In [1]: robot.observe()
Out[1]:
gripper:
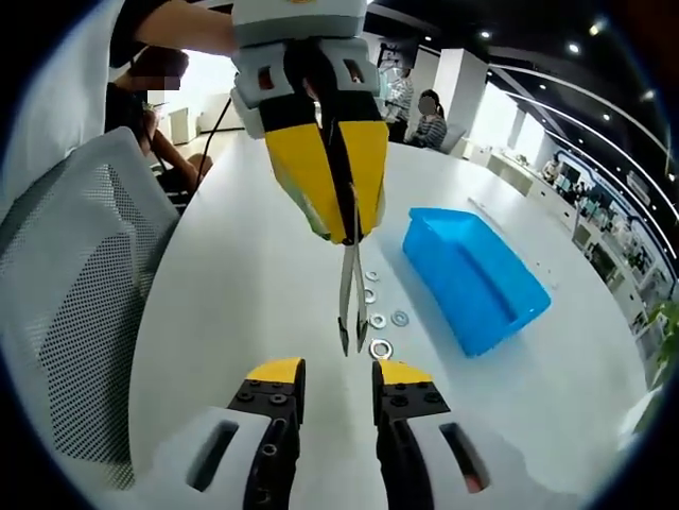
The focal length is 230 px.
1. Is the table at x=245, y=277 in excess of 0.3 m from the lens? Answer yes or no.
no
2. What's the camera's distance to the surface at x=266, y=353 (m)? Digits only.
0.143
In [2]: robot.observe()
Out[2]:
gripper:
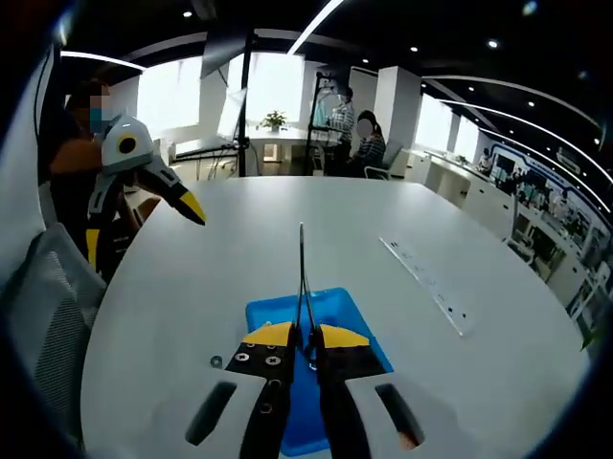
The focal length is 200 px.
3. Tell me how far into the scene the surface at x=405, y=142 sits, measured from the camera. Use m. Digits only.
3.603
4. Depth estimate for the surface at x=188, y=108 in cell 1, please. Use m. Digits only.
2.490
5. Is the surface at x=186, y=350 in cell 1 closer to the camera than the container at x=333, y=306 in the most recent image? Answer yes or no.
yes
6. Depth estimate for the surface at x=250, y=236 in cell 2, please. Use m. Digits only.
0.399
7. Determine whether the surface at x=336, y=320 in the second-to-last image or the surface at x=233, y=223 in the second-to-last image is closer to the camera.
surface at x=336, y=320 in the second-to-last image
